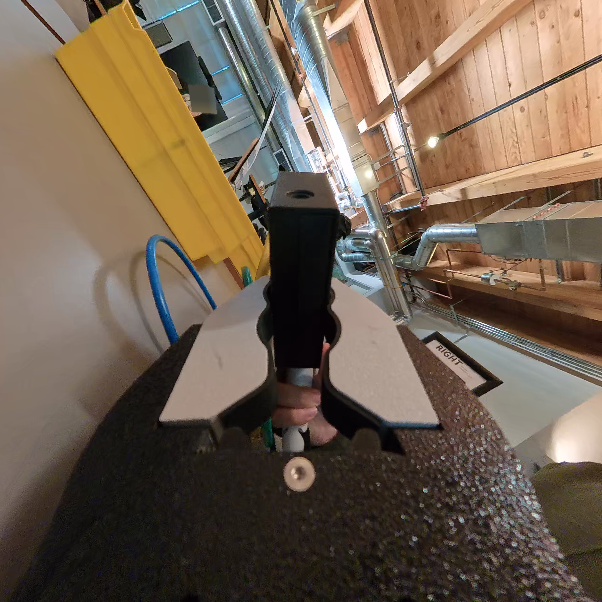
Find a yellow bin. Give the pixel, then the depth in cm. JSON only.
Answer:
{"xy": [146, 130], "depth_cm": 31.3}

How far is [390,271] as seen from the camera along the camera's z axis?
12.919 feet

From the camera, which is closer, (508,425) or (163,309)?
(163,309)

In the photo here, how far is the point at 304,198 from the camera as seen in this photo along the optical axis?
9.5 centimetres

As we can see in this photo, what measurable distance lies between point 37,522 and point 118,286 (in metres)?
0.125

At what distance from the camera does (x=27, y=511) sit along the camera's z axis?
0.067 meters

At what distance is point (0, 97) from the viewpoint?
0.498 feet

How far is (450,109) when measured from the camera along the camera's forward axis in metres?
2.782

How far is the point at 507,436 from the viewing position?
7.544 feet

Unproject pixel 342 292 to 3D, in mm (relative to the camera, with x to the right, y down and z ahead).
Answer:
(19, -4, 112)

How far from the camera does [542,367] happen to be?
2.703m

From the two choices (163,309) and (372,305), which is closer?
(372,305)

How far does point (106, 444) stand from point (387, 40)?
4.460 meters

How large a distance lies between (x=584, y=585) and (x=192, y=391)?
1.078 feet

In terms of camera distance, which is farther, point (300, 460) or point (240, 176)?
point (240, 176)

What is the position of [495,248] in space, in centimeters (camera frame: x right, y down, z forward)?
(169.6, -46.0, 219.8)

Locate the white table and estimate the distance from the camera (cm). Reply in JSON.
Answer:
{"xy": [49, 260], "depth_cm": 11.9}

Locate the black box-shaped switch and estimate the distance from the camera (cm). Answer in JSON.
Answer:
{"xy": [301, 254], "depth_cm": 9.4}

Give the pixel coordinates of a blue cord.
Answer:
(156, 277)

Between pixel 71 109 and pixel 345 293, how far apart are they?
33.7cm

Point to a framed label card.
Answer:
[456,365]

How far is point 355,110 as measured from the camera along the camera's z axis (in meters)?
3.928
